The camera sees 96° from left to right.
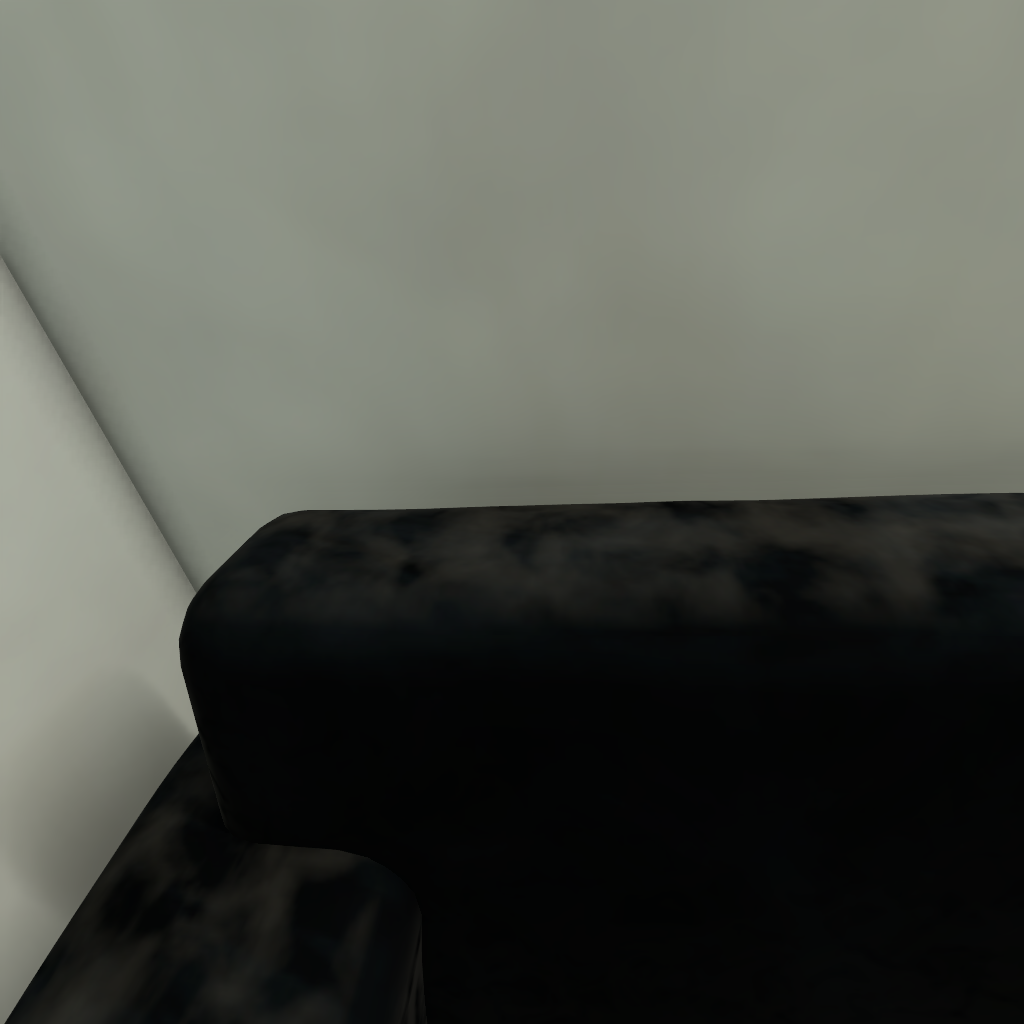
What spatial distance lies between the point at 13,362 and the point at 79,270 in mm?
98

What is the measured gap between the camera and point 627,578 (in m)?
0.24

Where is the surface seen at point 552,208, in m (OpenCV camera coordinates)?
(0.028, -0.210, 0.316)

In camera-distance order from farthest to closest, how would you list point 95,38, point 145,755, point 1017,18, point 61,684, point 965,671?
1. point 145,755
2. point 61,684
3. point 95,38
4. point 1017,18
5. point 965,671

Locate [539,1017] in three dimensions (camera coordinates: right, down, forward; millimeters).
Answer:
(18, 332, 300)

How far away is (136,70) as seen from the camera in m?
0.30

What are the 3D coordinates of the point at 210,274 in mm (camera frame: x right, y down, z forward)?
(-242, -190, 367)

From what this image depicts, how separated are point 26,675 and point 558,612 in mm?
485

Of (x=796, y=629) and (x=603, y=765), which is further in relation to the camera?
(x=603, y=765)

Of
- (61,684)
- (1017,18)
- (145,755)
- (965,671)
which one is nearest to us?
(965,671)

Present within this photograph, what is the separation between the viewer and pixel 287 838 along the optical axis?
0.28 meters

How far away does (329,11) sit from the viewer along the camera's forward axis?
0.28 meters

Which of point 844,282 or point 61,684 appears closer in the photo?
point 844,282

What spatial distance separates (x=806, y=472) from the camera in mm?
397

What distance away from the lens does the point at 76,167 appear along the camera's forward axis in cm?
33.7

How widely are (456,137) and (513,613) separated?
308 mm

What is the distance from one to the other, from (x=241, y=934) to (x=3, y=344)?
0.48 m

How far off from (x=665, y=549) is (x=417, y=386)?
256 mm

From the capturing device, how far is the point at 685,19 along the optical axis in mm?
261

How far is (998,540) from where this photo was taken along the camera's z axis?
24.0 cm

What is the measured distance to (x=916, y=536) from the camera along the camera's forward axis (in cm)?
24.8

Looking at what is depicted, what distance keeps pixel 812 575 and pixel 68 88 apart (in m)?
0.56

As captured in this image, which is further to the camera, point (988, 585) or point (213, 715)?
point (213, 715)
